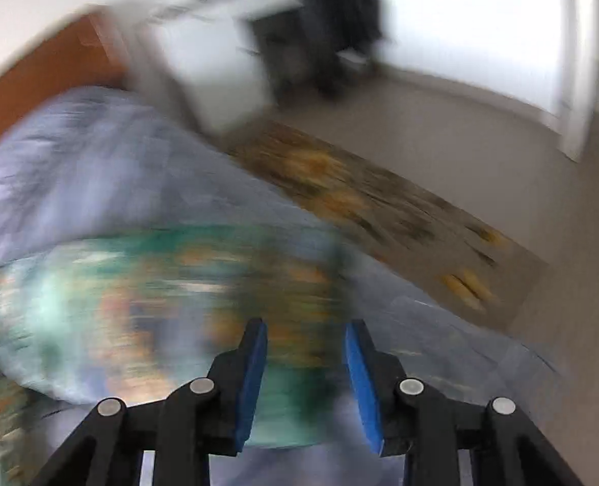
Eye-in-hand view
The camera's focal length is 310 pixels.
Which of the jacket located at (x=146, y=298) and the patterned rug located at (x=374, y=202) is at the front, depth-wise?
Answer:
The jacket
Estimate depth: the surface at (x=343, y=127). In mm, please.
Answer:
1472 millimeters
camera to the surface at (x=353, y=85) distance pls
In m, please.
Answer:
1.837 meters
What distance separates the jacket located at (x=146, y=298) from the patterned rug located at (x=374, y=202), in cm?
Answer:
96.6 centimeters
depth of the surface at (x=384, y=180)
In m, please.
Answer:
1.146 meters
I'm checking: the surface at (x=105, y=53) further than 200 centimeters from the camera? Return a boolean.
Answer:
False
